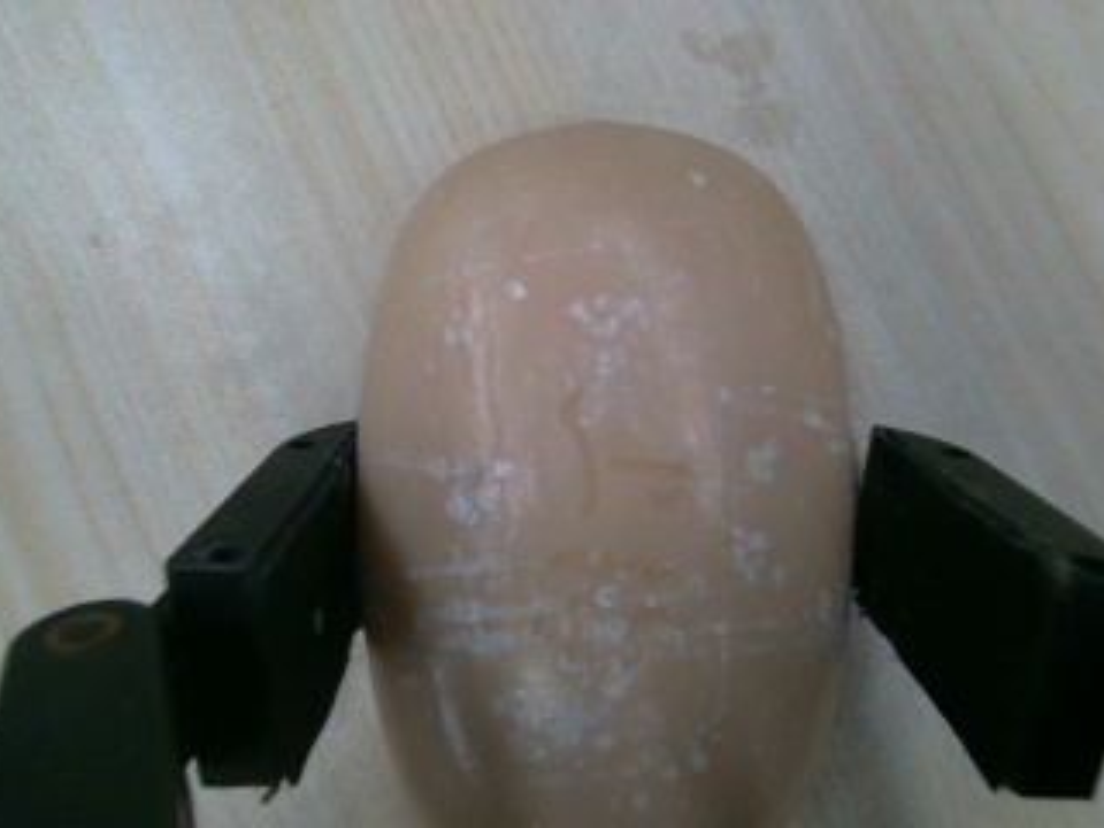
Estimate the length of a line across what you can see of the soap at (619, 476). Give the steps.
True size: about 4.8 cm
Edges: (360, 476), (850, 476)
Size in the image = 850 - 360 = 490 px
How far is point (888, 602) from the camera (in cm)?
8.3
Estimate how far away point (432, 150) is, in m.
0.105
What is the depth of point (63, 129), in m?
0.104
